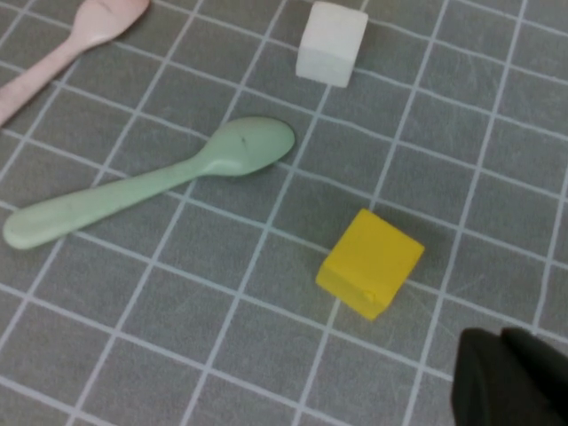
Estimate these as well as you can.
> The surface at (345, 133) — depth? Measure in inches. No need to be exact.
The surface at (345, 133) sits about 12 inches away.
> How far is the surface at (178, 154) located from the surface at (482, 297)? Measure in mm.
Roughly 181 millimetres in a straight line.
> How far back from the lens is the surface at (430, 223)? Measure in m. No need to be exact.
Approximately 0.30 metres.
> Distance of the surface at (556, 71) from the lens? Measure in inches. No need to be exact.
I'd estimate 13 inches.
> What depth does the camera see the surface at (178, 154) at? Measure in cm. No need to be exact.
About 30 centimetres from the camera.
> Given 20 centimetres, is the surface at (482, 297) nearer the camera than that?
no
